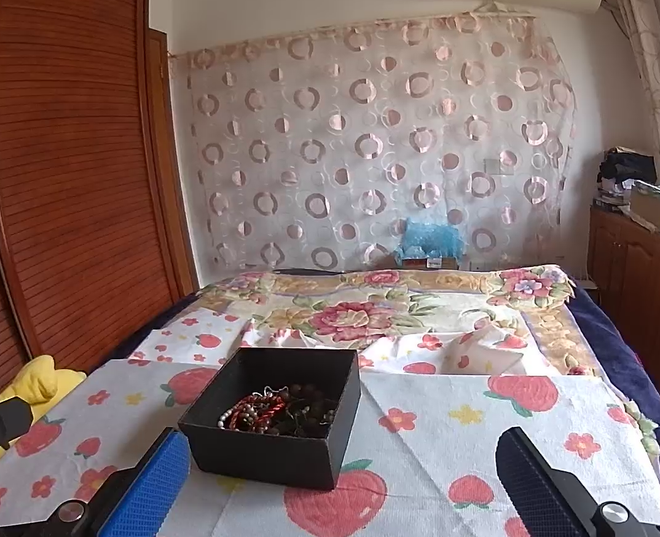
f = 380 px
How far does the camera sit from the beads at (278, 414)? Give it in centimeters. Digits only. 32
Is pixel (627, 111) more distant from the camera than 71cm? Answer yes or no. yes
What depth does the camera see pixel (524, 240) at? Give it in centimeters. Digits only. 195
Let me know the depth of pixel (49, 232). Give it in centimeters. Digits only. 85
Going by depth from the camera, is pixel (361, 176) the nearer one relative to pixel (152, 153)? Answer yes or no. no
Depth of pixel (112, 172) from the viewer? Give it in centimeters. Digits only. 111
